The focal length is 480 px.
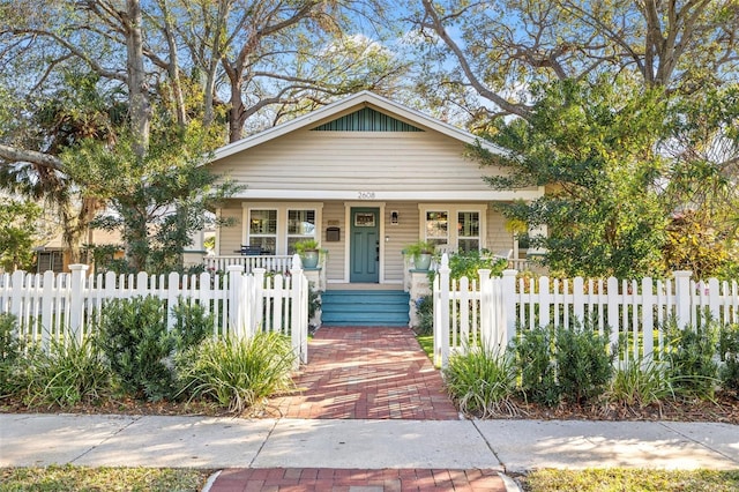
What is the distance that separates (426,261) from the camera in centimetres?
1193

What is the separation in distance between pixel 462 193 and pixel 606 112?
5.32m

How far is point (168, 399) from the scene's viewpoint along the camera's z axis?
5.42m

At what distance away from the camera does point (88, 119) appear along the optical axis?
51.0ft

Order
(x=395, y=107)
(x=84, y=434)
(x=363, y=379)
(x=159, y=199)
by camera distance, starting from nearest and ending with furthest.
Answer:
(x=84, y=434) → (x=363, y=379) → (x=159, y=199) → (x=395, y=107)

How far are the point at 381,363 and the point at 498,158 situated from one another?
217 inches

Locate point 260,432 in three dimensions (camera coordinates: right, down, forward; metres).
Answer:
(-1.04, 1.77, 4.54)

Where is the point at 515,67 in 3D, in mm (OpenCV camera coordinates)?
(6027, -7361, 19719)

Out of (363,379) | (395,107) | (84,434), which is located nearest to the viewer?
(84,434)

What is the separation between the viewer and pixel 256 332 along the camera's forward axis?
602 cm

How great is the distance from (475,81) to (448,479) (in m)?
18.1

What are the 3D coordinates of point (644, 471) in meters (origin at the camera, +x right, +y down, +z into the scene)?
(2.15, 1.76, 3.73)

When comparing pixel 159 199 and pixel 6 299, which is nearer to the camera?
pixel 6 299

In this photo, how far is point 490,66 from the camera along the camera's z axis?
19.8 m

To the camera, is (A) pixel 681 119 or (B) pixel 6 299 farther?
(A) pixel 681 119

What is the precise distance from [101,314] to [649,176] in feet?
25.6

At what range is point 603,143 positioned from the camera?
25.0 ft

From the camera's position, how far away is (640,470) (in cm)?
375

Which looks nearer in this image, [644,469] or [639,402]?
[644,469]

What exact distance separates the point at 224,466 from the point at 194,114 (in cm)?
1831

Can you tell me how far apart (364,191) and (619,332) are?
331 inches

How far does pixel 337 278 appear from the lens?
569 inches

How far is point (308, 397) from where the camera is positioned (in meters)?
5.67
